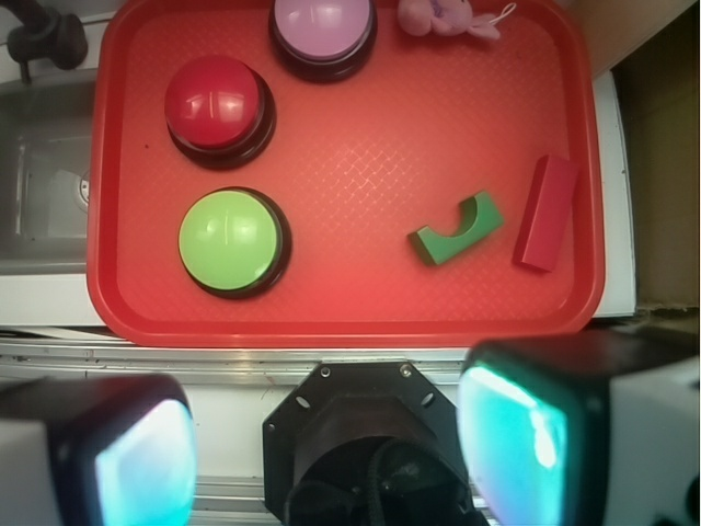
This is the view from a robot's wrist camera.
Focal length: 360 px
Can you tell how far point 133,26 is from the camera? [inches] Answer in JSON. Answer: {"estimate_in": 11.2}
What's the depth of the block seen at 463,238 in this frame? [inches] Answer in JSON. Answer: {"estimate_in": 10.2}
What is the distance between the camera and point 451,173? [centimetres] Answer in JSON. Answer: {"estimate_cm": 29.1}
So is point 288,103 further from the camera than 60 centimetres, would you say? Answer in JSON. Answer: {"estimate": false}
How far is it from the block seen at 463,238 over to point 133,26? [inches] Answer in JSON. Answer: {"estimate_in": 12.7}
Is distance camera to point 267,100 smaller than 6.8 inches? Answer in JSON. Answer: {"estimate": false}
